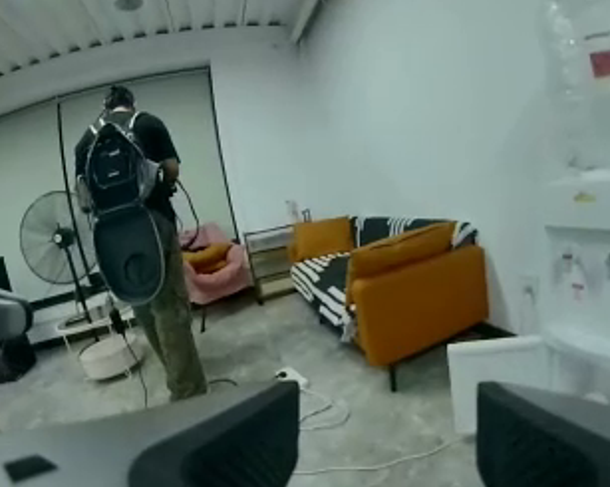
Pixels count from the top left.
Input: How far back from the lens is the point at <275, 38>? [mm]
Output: 3200
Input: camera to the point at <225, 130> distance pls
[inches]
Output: 125.9
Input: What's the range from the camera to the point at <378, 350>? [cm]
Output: 119.5
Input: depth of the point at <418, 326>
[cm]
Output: 123.2
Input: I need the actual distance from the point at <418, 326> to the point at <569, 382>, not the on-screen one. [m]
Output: 0.673
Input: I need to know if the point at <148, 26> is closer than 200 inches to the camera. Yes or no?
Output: Yes.
